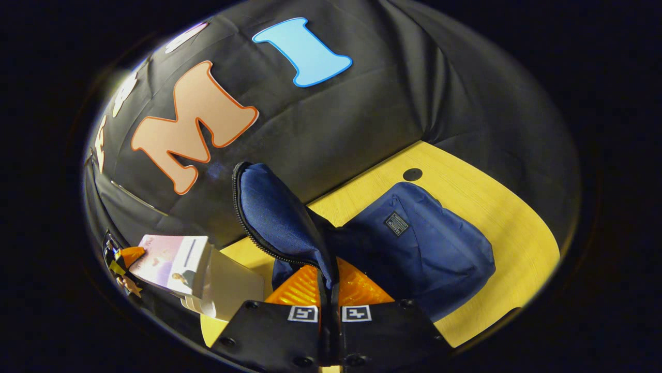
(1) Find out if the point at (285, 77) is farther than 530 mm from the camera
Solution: No.
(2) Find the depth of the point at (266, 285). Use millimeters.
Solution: Approximately 358 mm.
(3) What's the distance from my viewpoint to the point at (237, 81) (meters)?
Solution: That's 0.232 m.
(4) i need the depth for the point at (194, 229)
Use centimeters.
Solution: Maybe 45.1 cm.
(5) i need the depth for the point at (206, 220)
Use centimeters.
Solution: It's 44.4 cm away.
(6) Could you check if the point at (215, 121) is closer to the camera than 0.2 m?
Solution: No.
